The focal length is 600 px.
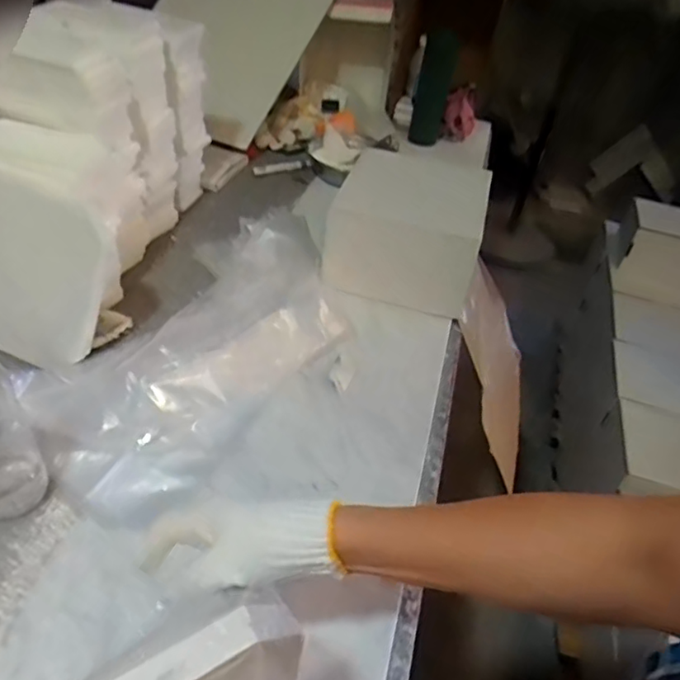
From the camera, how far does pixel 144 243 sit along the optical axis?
90.5 cm

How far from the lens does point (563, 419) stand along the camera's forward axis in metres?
1.80

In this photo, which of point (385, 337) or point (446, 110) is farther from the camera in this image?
point (446, 110)

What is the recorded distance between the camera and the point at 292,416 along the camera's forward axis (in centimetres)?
68.3

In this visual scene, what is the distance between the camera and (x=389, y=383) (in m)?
0.73

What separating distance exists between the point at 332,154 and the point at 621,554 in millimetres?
1060

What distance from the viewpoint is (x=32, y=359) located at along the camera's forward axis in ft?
2.35

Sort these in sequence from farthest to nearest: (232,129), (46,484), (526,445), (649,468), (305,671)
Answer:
1. (526,445)
2. (649,468)
3. (232,129)
4. (46,484)
5. (305,671)

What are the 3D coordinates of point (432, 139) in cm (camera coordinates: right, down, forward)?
(24.2, -52.2, 155.8)

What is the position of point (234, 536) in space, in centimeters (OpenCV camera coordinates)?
(-7.0, 13.1, 39.9)

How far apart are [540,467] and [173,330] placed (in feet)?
4.48

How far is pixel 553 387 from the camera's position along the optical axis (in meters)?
1.85

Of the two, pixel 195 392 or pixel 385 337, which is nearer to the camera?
pixel 195 392

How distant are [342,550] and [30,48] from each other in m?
0.78

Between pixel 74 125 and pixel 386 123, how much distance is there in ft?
3.04

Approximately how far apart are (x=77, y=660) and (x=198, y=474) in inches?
7.54

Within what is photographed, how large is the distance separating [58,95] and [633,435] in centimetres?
130.3

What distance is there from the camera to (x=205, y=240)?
97.5 centimetres

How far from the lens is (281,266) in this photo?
0.81 m

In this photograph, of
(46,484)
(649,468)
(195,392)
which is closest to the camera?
(46,484)

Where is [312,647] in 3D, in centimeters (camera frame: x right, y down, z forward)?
(-2.2, 24.9, 48.3)

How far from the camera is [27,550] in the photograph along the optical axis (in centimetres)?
54.0

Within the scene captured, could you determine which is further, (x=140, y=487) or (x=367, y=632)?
(x=140, y=487)
